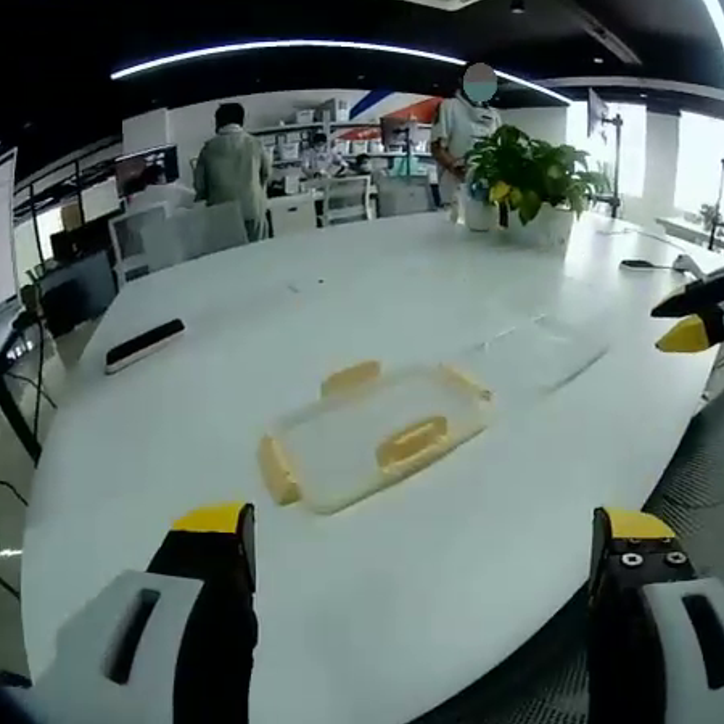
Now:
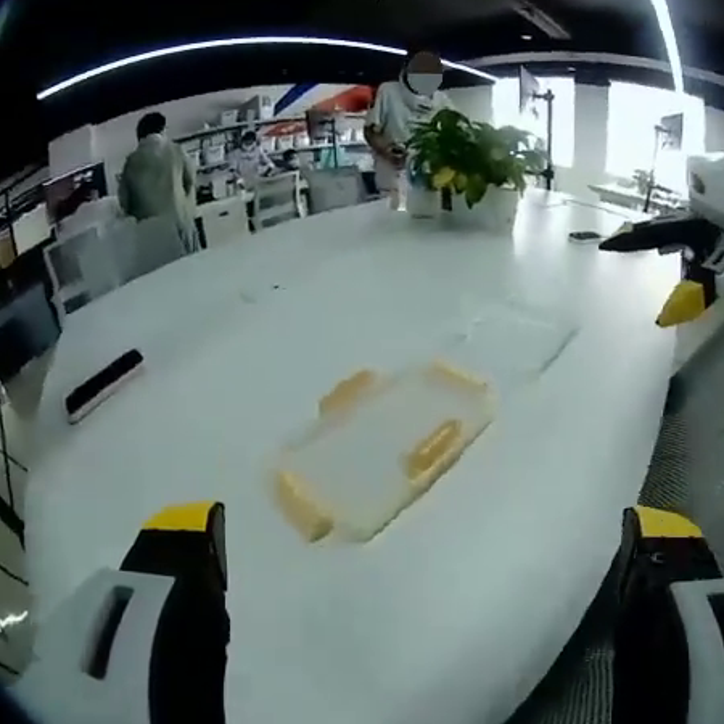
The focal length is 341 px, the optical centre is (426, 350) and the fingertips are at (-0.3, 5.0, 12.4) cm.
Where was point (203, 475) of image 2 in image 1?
[207, 436]
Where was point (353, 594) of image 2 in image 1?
[300, 560]
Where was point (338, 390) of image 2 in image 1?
[341, 375]
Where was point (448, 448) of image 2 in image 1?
[429, 443]
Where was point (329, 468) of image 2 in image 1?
[314, 445]
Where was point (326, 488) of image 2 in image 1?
[303, 460]
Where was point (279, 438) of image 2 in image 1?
[279, 413]
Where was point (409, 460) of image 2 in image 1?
[383, 448]
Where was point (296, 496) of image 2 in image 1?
[276, 463]
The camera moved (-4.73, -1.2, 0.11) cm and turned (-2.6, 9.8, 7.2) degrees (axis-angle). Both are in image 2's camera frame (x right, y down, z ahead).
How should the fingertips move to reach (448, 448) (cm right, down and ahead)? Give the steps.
In image 1: (429, 443)
Lens distortion: small
Without the rotation = (429, 443) rotated by (2.6, -9.8, -7.2) degrees = (381, 430)
Shift in x = 381 - 448 = -67 px
Pixels from centre = 381 - 426 = -45 px
Depth = (focal length * move right - pixels from centre * move ahead) / shift = (341 * (-4.73) - (-45) * 0.11) / (-67) = (-1612.93 - (-4.95)) / (-67) = -1607.98 / (-67) = 24.0 cm
Right of the camera = (x - centre x) * depth / focal length = (448 - 426) * 24.0 / 341 = 1.5 cm
Down from the camera = (y - centre y) * depth / focal length = (448 - 350) * 24.0 / 341 = 6.9 cm
From the fingertips = (right, down, depth) - fingertips = (1.5, 6.9, 24.0) - (-0.3, 5.0, 12.4) = (1.8, 1.9, 11.6) cm
Would closing now pinch that exact spot? no
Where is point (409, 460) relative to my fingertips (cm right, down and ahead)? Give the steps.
In image 1: (383, 448)
Lens distortion: small
Without the rotation = (383, 448) rotated by (2.6, -9.8, -7.2) degrees = (335, 443)
Shift in x = 335 - 409 = -74 px
Pixels from centre = 335 - 426 = -91 px
Depth = (focal length * move right - pixels from centre * move ahead) / shift = (341 * (-4.73) - (-91) * 0.11) / (-74) = (-1612.93 - (-10.01)) / (-74) = -1602.92 / (-74) = 21.7 cm
Right of the camera ≈ -1.1 cm
Down from the camera ≈ 7.2 cm
From the fingertips = (right, down, depth) - fingertips = (-1.1, 7.2, 21.7) - (-0.3, 5.0, 12.4) = (-0.8, 2.2, 9.3) cm
Would closing now pinch that exact spot? no
